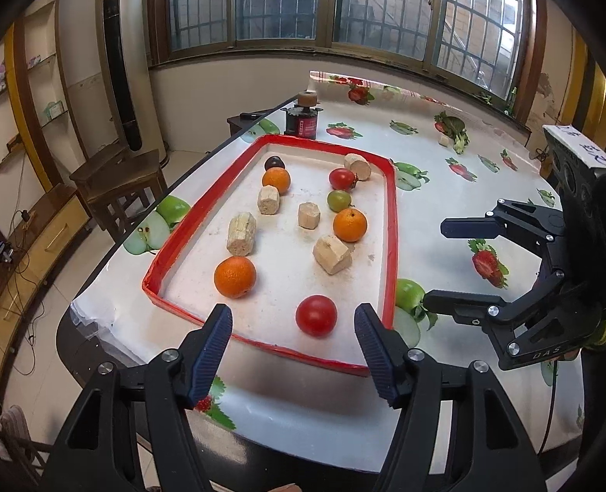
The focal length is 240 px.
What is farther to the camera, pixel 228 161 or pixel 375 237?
pixel 228 161

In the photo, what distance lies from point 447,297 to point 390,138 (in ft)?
1.43

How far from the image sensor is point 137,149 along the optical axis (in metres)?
1.41

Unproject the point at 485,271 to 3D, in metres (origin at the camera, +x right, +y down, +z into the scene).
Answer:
(0.237, 0.033, 0.240)

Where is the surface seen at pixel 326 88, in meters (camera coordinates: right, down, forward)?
(0.073, -0.451, 0.573)

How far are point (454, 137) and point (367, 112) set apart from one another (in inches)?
10.22

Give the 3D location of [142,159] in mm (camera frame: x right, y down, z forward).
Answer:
(-763, -415, 895)

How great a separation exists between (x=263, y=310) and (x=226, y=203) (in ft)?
0.49

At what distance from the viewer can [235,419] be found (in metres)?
0.12

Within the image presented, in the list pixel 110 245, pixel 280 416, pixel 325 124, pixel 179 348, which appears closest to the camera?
pixel 179 348

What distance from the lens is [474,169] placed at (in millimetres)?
429

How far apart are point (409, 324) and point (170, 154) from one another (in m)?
2.27

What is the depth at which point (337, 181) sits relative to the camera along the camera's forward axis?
290mm

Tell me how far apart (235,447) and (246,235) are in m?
0.18

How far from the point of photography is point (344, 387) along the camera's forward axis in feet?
0.52

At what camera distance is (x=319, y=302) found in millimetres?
175

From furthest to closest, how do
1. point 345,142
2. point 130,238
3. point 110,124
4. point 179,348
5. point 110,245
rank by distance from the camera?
point 110,124 → point 110,245 → point 345,142 → point 130,238 → point 179,348

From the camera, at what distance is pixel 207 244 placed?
23.5 centimetres

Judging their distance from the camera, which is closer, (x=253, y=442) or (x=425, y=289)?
(x=253, y=442)

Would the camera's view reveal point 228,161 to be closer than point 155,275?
No

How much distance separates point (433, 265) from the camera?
24.1 cm

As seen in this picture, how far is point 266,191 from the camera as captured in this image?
0.857 ft

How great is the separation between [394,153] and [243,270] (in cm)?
37.1
